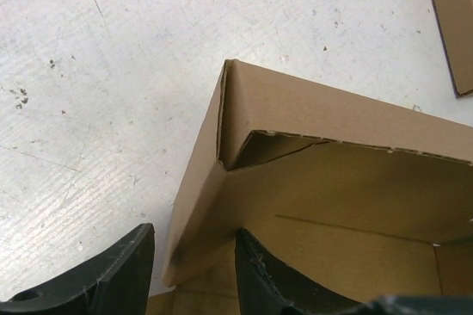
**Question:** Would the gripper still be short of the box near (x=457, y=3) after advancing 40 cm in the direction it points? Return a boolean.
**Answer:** False

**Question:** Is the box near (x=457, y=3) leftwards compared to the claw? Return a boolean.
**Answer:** False

